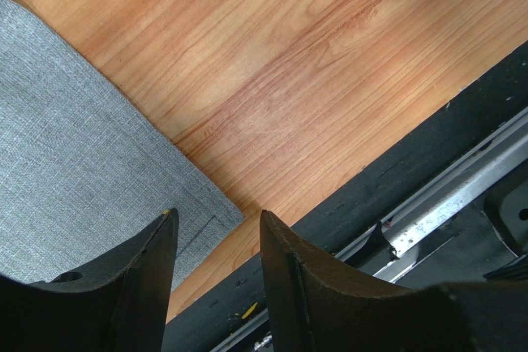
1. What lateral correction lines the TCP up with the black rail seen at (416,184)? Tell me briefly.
Looks like 4.4 inches to the right.
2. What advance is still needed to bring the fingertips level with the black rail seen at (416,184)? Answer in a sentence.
The black rail seen at (416,184) is 1.3 inches ahead.
